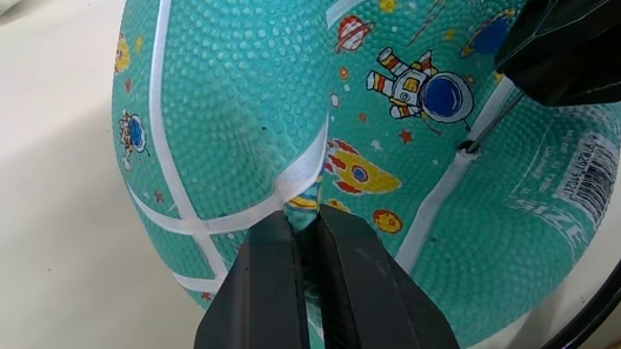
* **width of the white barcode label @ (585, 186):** 0.6 inches
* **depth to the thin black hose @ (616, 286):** 7.2 inches
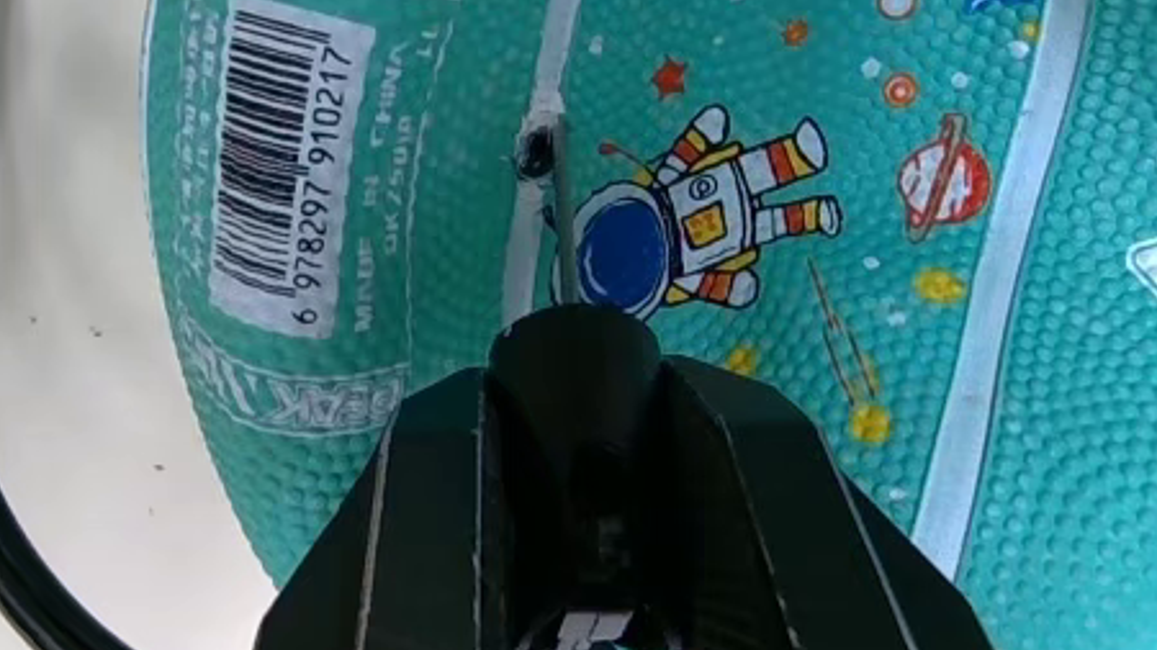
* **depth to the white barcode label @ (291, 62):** 3.9 inches
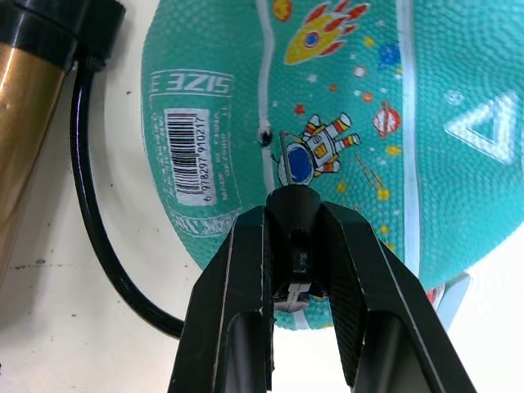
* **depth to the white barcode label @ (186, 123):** 4.1 inches
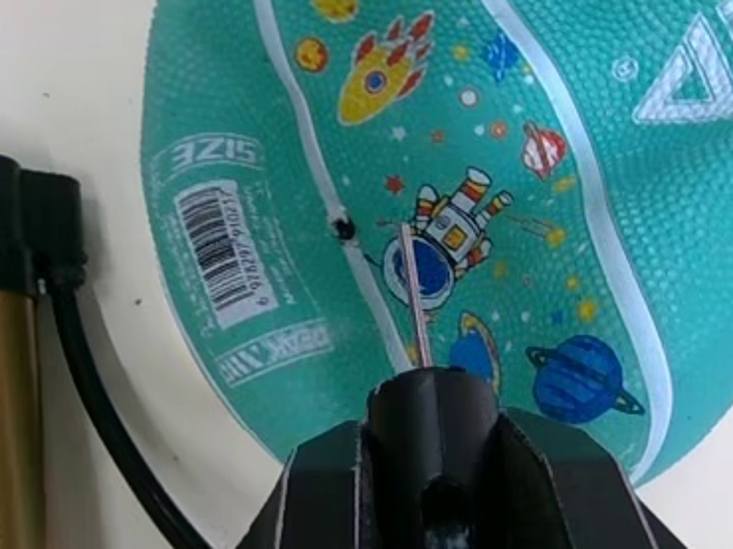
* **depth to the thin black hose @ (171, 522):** 8.5 inches
